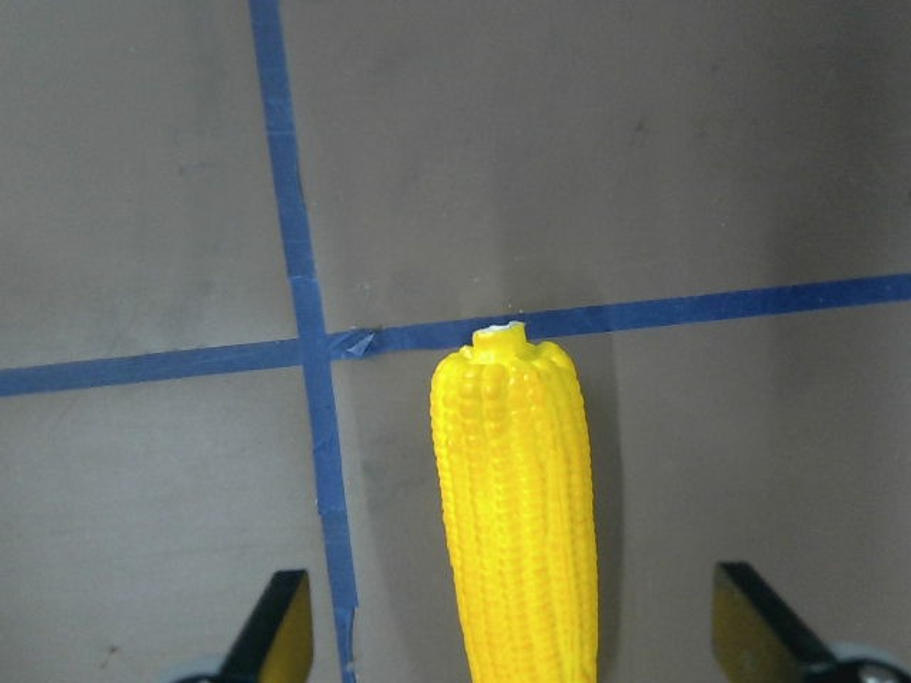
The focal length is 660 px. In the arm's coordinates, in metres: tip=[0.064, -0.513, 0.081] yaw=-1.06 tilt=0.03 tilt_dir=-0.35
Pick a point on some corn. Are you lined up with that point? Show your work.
Corn: at (507, 413)
Spot straight below the gripper: (496, 520)
Error right in the picture ≈ 0.004 m
Error up in the picture ≈ 0.033 m
Picture right, in the arm's axes = (cos(yaw), sin(yaw)) = (cos(-1.06), sin(-1.06)) = (0.489, -0.872)
Picture up, in the arm's axes = (-sin(yaw), cos(yaw)) = (0.872, 0.489)
Move = error right × picture right + error up × picture up = 0.004 × (0.489, -0.872) + 0.033 × (0.872, 0.489) = (0.031, 0.013) m
Target = tip + move = (0.064, -0.513) + (0.031, 0.013) = (0.095, -0.500) m
Distance to move = √(0.031² + 0.013²) = 0.034 m
Lined up (within 0.02 m)? 0.034 ≥ 0.02, so no
